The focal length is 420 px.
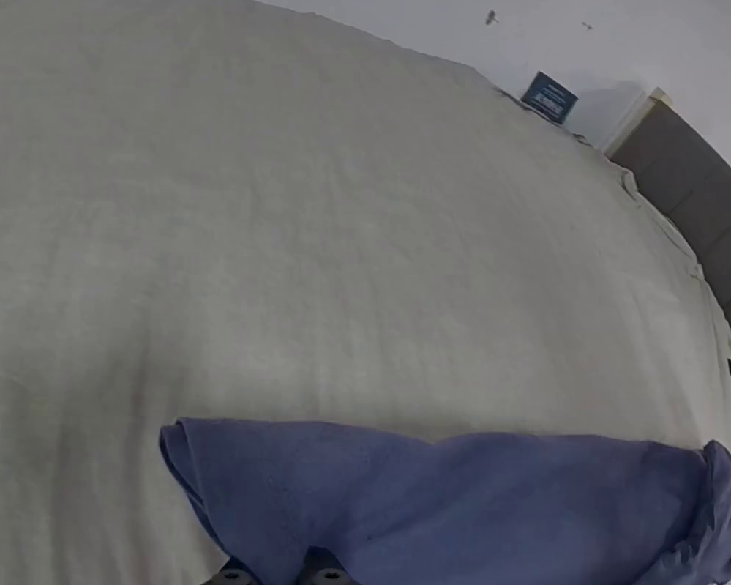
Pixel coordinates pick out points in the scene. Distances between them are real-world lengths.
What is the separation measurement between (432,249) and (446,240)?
27mm

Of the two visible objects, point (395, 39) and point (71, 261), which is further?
point (395, 39)

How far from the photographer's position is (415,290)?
0.299 meters

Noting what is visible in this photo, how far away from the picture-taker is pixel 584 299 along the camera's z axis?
445 mm

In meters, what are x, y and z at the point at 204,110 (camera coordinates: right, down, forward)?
(-0.135, -0.169, 0.335)

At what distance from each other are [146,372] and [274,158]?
21.4 cm

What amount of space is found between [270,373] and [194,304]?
0.184 feet

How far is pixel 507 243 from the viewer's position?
42.0cm

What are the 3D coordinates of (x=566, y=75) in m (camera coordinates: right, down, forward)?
(0.636, -0.681, 1.108)

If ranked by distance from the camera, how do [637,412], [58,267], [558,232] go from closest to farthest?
[58,267]
[637,412]
[558,232]

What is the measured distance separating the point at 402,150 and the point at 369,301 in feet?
0.781

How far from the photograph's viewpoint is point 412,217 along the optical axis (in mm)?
360

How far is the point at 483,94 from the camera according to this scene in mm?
899

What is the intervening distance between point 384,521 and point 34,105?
1.295 feet

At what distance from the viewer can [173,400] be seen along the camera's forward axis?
171 mm

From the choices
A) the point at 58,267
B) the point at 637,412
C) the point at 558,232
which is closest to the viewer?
the point at 58,267

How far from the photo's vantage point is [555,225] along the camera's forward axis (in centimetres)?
53.1

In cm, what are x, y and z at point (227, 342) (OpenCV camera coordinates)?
(-7.1, 2.5, 20.3)

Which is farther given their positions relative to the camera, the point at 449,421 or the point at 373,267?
the point at 373,267

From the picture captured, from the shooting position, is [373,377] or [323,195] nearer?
[373,377]

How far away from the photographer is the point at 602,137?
1.280 m

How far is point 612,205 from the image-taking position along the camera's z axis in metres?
0.798

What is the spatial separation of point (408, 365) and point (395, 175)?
0.212m
